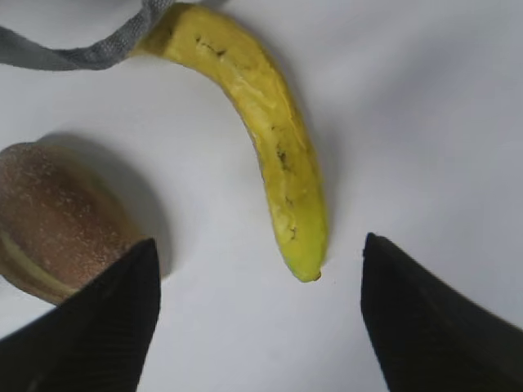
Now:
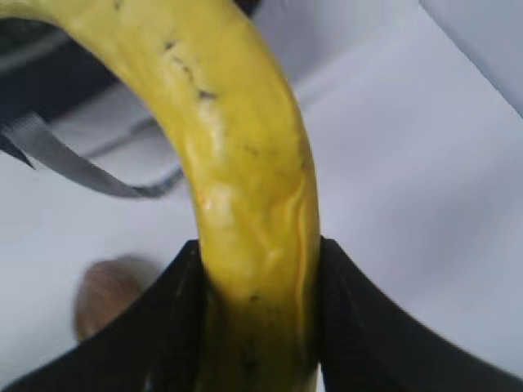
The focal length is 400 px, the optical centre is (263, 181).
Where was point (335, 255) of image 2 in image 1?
on the gripper
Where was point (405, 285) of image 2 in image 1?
[451, 172]
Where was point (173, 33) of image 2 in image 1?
moved
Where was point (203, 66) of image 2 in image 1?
moved
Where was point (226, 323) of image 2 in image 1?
moved
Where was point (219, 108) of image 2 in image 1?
moved
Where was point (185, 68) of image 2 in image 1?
moved
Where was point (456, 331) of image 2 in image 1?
[507, 222]
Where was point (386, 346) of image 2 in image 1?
on the gripper
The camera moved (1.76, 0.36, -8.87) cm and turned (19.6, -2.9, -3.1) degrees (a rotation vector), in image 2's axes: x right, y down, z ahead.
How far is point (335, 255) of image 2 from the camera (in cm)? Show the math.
In image 1: it moves with the camera, so can't triangulate
Estimated depth ≈ 10.4 cm
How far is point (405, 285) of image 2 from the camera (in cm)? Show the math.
In image 1: (451, 172)
Lens distortion: small
Without the rotation = (451, 172) rotated by (-19.6, 2.9, 3.1) degrees = (485, 327)
Shift in x = 485 − 405 = 80 px
Pixels from centre = 485 − 263 = 222 px
Depth = (focal length × move right − pixels from centre × move ahead) / shift = (400 × 1.76 − 222 × (-8.87)) / 80 = (704 − (-1969.14)) / 80 = 2673.14 / 80 = 33.4 cm
